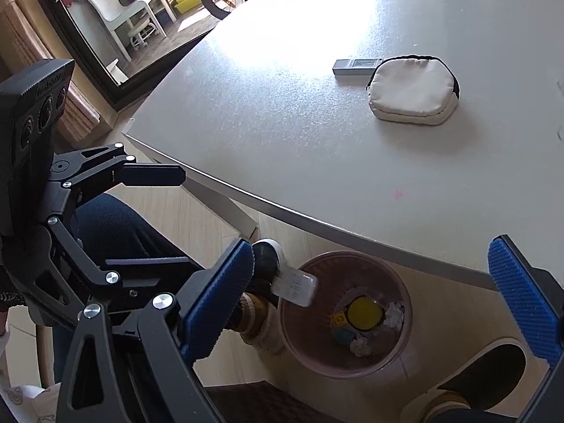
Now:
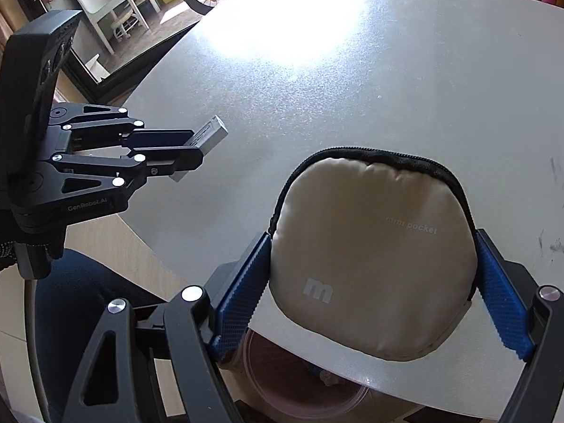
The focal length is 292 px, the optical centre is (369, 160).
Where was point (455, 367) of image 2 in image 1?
[509, 233]
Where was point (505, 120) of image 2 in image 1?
[516, 58]
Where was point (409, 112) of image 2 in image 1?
[440, 54]
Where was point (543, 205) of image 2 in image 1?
[556, 111]
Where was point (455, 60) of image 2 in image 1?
[472, 21]
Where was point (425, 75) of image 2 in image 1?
[449, 31]
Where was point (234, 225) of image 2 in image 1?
[297, 138]
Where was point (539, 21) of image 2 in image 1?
out of view
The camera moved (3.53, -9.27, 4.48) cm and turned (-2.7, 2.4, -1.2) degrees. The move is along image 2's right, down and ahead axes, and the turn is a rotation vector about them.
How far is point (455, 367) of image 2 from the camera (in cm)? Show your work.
Match in image 1: (509, 233)
Lens distortion: too large to triangulate
Depth by eye ≈ 15.2 cm
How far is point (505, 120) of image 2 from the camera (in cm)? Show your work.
Match in image 1: (516, 58)
Lens distortion: too large to triangulate
Depth by eye ≈ 25.2 cm
